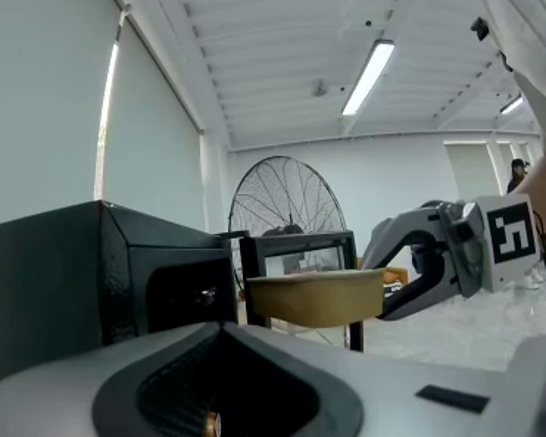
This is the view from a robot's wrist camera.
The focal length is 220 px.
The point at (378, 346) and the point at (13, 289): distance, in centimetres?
249.9 cm
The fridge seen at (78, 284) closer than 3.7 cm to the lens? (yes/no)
no
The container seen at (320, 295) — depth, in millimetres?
187 mm
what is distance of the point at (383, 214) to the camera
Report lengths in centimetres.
363.9 cm
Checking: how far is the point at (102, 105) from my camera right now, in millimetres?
762 mm
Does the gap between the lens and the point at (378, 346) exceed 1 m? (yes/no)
yes
